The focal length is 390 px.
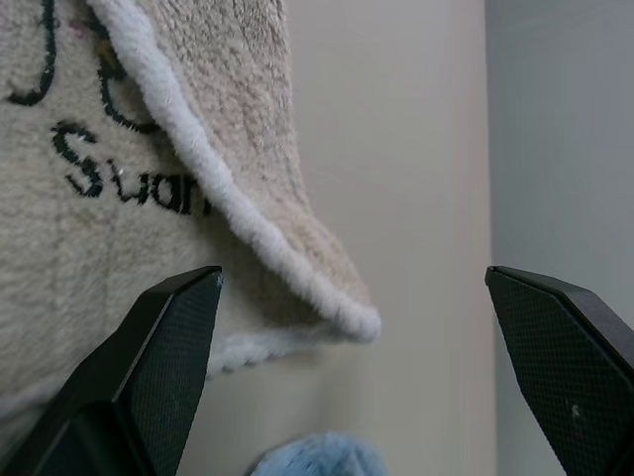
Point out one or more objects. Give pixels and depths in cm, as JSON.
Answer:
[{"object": "embroidered lettering", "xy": [94, 177], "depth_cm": 8.3}]

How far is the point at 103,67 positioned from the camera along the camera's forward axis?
0.085 metres

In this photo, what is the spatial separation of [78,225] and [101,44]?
0.040 m

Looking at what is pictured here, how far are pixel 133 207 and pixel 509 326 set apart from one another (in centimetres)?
9.2

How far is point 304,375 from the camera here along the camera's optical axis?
0.439 feet

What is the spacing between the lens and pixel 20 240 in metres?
0.070

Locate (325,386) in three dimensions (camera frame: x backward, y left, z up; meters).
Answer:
(-0.144, -0.005, -0.055)

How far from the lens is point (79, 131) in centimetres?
8.2

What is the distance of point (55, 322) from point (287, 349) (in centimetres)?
6.4

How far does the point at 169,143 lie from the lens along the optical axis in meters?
0.096

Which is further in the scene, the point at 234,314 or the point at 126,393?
the point at 234,314

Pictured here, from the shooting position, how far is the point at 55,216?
0.076m

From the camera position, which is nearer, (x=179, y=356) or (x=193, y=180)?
(x=179, y=356)

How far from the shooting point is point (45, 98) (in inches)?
3.00

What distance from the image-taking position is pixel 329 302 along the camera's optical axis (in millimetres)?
115

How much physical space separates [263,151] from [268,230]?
0.029 meters

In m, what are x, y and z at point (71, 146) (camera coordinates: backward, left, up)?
(-0.080, 0.050, 0.019)
